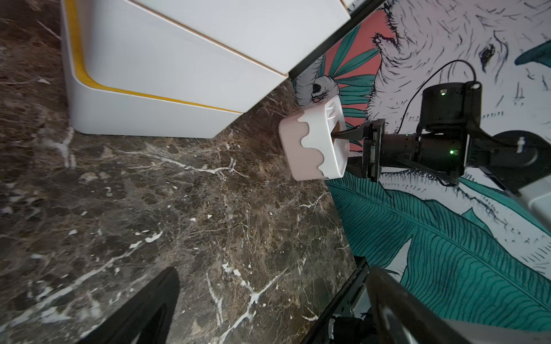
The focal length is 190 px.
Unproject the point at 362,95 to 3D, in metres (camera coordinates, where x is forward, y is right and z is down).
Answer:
(0.658, 0.312, -0.228)

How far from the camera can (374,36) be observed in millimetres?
632

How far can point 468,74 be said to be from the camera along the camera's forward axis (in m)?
0.490

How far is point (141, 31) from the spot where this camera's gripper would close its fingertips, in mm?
190

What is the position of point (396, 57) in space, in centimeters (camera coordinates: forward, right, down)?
(59.2, 38.8, -31.5)

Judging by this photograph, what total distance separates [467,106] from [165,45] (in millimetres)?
381

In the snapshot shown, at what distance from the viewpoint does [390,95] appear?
1.979 ft

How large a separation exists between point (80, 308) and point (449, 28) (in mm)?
879

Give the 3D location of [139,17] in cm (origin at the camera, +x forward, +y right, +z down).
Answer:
(14.3, -9.7, -10.4)

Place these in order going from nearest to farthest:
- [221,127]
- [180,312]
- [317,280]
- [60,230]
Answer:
1. [60,230]
2. [180,312]
3. [221,127]
4. [317,280]

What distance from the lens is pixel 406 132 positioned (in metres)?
0.578

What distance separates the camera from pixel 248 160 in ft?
1.417

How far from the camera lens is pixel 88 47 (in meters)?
0.165

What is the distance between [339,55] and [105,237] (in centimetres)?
80.1

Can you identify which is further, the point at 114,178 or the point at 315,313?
the point at 315,313

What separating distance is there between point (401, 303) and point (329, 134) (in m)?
0.258

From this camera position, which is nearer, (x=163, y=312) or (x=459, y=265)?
(x=163, y=312)

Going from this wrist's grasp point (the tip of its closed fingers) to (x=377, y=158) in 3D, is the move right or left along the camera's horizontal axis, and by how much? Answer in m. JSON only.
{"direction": "right", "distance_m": 0.185}

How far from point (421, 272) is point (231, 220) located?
0.589 metres

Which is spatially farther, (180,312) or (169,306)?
(180,312)

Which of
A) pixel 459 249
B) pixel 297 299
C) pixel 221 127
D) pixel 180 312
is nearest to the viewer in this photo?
pixel 180 312

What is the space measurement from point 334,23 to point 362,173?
0.231m

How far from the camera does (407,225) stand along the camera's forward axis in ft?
1.903

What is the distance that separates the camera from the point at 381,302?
3.29 inches

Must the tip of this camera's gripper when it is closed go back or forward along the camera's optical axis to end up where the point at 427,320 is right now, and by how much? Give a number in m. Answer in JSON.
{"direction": "back", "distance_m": 0.034}

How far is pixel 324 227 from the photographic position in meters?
0.552

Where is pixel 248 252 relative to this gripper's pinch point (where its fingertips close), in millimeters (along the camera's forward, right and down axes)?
(253, -40, 94)
